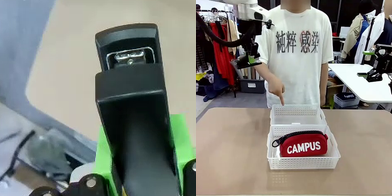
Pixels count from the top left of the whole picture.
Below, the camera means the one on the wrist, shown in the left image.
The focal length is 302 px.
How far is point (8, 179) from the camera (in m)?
1.544
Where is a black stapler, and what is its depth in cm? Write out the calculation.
Position in the image: (129, 98)
Edges: (103, 129), (169, 119)
Apparent size = √((169 − 103)² + (129 − 119)²) = 67 px
True size ≈ 2.6 cm
Distance from the camera = focal length × true size ÷ apparent size = 302 × 2.6 ÷ 67 = 11.7 cm
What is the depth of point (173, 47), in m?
0.504
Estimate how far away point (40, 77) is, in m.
0.538
